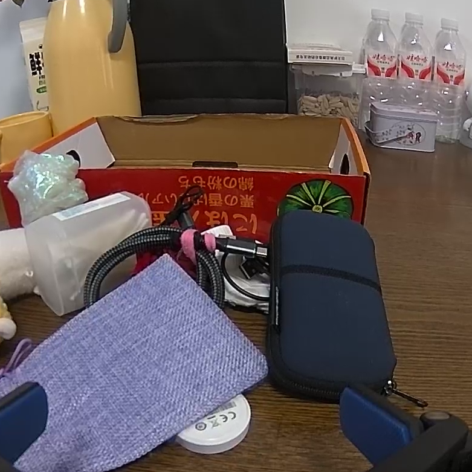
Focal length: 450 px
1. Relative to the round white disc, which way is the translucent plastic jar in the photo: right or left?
left
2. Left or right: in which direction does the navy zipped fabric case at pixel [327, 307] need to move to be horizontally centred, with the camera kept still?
left
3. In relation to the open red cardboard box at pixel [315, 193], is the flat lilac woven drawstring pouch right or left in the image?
left
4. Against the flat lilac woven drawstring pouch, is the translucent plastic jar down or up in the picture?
up
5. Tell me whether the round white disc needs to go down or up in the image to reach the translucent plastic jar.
up
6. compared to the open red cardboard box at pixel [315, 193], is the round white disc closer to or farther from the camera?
closer
